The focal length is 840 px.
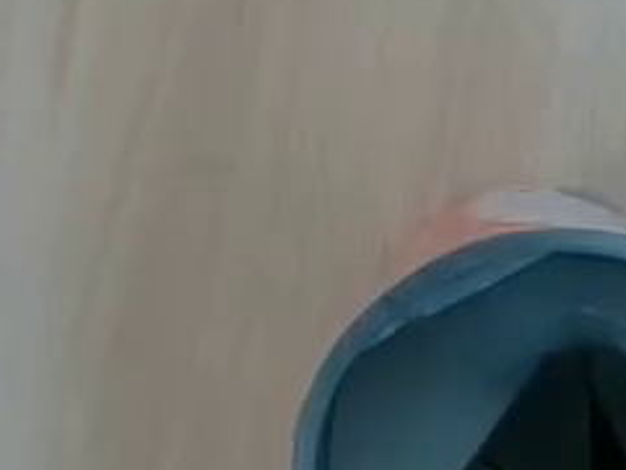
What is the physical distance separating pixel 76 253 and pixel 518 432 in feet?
0.363

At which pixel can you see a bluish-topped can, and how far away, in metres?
(427, 408), 0.101 metres

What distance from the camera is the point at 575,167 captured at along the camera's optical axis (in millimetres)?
146

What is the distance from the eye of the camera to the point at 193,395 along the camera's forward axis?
16.7 cm

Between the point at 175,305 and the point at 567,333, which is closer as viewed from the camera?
the point at 567,333

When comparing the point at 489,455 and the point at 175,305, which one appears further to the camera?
the point at 175,305

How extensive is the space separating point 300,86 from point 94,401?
7.1cm

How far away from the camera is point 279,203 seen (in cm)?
15.8

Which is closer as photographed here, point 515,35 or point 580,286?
point 580,286

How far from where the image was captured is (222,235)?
161mm

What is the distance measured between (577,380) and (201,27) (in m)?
0.098

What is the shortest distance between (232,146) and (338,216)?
0.023 metres

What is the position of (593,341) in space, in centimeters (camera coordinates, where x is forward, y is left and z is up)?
(9.7, -3.4, -1.3)

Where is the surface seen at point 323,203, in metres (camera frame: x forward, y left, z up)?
(0.157, -0.003, 0.006)

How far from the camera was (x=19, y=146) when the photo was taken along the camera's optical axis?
16.7 cm

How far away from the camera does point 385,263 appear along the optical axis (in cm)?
15.6

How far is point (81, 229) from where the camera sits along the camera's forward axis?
0.547 feet

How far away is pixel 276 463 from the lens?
6.49 inches
